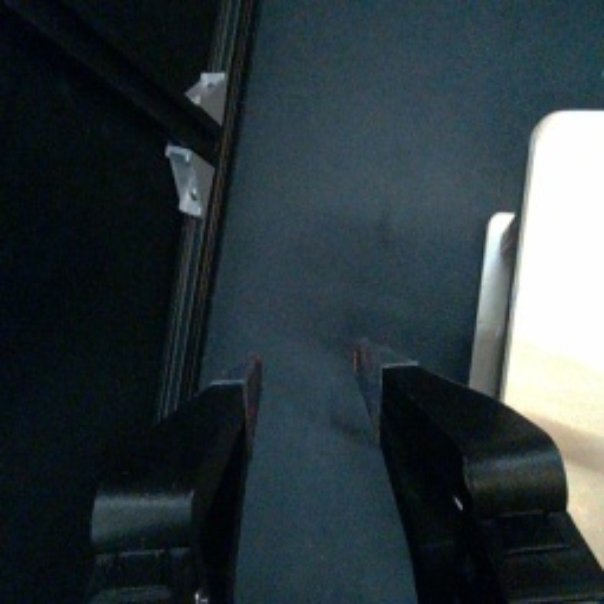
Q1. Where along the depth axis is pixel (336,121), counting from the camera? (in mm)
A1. about 235 mm

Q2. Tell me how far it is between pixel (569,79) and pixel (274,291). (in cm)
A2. about 18.7 cm

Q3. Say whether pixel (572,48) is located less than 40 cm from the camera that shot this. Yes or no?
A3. yes

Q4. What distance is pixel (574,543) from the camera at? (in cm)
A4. about 6.7 cm

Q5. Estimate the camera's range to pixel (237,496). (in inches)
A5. about 4.3 in

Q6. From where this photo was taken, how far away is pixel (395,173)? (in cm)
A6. about 22.2 cm

